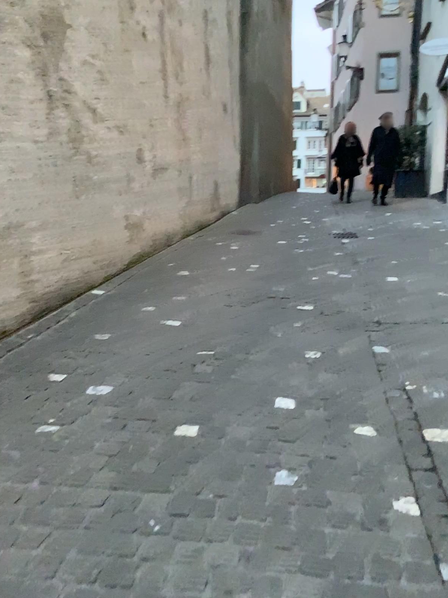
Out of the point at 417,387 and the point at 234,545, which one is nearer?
the point at 234,545

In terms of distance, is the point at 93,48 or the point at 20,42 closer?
the point at 20,42

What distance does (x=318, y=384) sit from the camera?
9.77 ft

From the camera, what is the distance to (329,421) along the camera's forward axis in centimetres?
260

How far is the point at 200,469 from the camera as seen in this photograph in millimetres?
2208

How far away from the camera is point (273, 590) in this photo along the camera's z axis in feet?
5.30

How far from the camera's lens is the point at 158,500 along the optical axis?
6.61 ft

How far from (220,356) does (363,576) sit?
177 centimetres

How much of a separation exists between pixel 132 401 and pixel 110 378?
293 mm

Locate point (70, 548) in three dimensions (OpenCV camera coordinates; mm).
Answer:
(-449, 729, 1779)

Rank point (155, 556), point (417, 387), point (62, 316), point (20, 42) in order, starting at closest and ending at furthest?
point (155, 556)
point (417, 387)
point (20, 42)
point (62, 316)

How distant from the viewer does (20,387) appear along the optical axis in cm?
289

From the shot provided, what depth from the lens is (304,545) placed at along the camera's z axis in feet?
5.88

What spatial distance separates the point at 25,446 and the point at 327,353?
174cm

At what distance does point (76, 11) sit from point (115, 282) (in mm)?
2013

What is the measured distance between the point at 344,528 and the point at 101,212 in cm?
342

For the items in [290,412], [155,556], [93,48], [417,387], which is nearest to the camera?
[155,556]

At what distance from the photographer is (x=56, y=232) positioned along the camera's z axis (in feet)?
13.1

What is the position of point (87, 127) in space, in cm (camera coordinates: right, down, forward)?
(-100, -126, 438)

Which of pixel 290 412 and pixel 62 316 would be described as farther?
pixel 62 316

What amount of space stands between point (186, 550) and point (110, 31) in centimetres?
421

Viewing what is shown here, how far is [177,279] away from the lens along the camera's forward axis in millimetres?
4960

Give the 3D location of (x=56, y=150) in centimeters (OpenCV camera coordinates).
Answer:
(-110, -98, 395)
